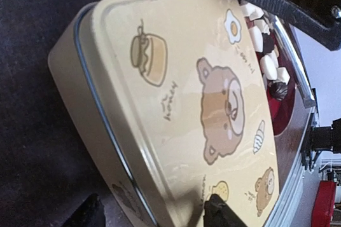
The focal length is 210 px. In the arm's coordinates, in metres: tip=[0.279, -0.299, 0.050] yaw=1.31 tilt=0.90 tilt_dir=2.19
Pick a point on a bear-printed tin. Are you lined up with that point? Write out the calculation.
Bear-printed tin: pixel (186, 94)
Going straight down, the gripper lands at: (154, 205)
Error right in the image ~ 0.001 m
Error up in the image ~ 0.052 m
Image right, in the arm's axes = (cos(yaw), sin(yaw)) = (cos(1.31), sin(1.31)) = (0.258, 0.966)
Image up, in the arm's axes = (-sin(yaw), cos(yaw)) = (-0.966, 0.258)
Move = error right * image right + error up * image up = 0.001 * (0.258, 0.966) + 0.052 * (-0.966, 0.258) = (-0.050, 0.014) m
New position = tip + move = (0.279, -0.299) + (-0.050, 0.014) = (0.229, -0.285) m
Distance to move = sqrt((-0.050)**2 + 0.014**2) = 0.052 m
Lined up (within 0.02 m)? 0.052 >= 0.02, so no
